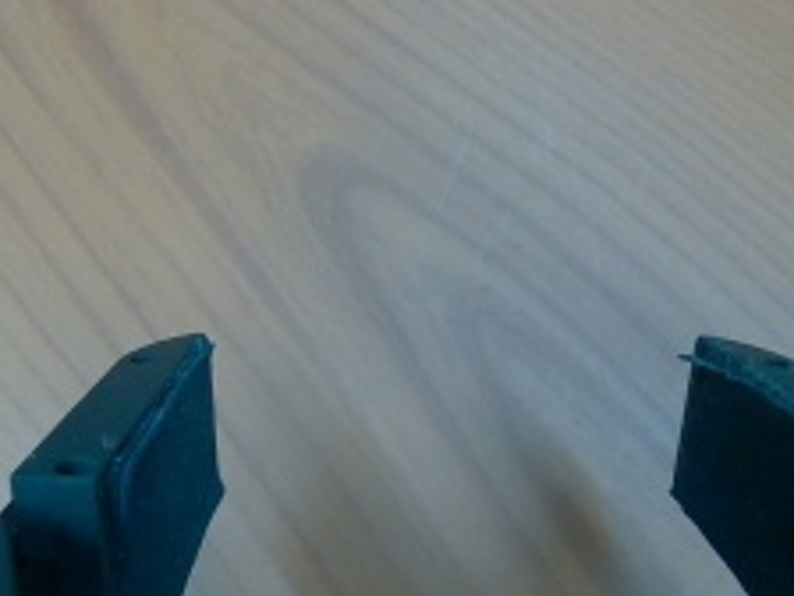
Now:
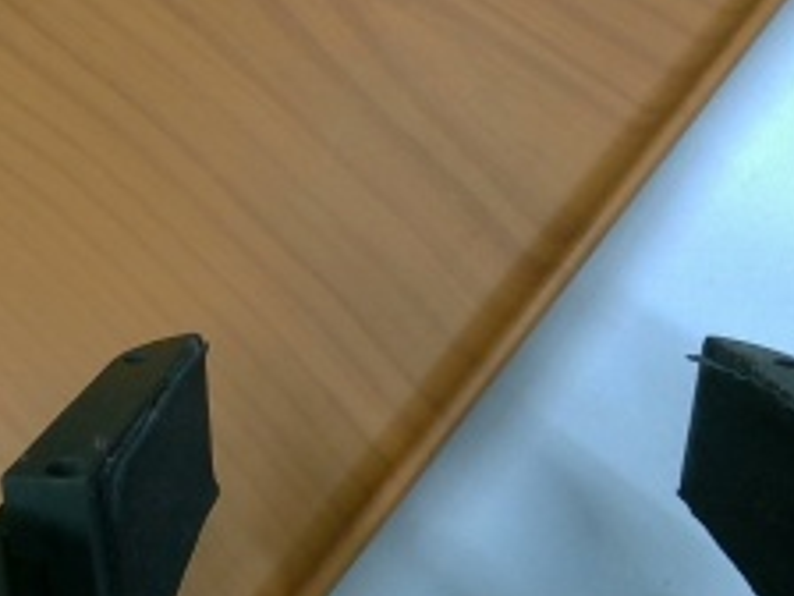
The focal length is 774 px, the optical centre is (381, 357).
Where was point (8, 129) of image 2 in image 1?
hidden
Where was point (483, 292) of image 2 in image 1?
out of view
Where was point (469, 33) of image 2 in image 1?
[611, 419]
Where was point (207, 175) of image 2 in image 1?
[298, 541]
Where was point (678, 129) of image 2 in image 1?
out of view
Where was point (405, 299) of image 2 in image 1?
out of view
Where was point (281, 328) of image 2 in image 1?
out of view
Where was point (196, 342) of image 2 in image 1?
on the gripper
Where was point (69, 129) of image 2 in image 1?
hidden
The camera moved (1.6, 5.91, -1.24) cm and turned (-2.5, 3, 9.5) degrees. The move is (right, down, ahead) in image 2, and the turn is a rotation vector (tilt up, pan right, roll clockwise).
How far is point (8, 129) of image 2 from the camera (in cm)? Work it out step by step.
Match in image 1: hidden, so can't triangulate
Estimated depth ≈ 14.1 cm
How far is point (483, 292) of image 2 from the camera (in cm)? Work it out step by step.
Match in image 1: out of view, so can't triangulate
Estimated depth ≈ 13.0 cm
